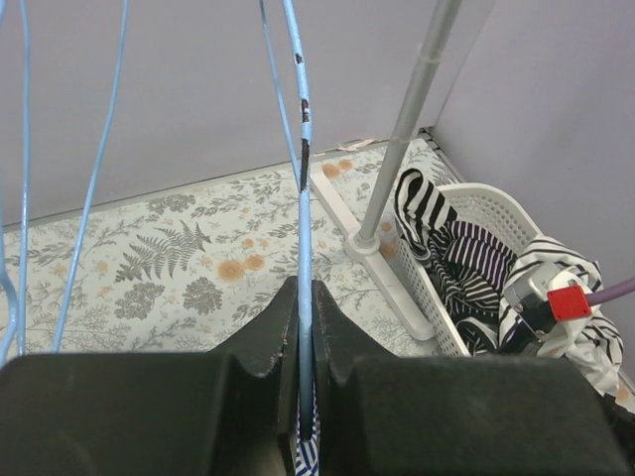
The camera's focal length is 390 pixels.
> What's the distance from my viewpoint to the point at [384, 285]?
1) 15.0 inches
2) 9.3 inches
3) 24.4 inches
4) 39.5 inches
3)
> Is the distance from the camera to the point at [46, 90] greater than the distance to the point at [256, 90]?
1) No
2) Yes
1)
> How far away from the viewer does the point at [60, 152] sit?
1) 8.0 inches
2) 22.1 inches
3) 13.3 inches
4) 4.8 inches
2)
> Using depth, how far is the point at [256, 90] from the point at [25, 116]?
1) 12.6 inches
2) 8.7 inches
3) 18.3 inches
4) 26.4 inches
1)
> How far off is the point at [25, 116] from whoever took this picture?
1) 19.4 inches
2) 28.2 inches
1)
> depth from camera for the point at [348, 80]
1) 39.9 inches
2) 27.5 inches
2)
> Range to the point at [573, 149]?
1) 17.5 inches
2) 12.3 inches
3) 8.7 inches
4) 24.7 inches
4)
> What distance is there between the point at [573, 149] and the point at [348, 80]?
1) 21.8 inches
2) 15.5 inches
2)
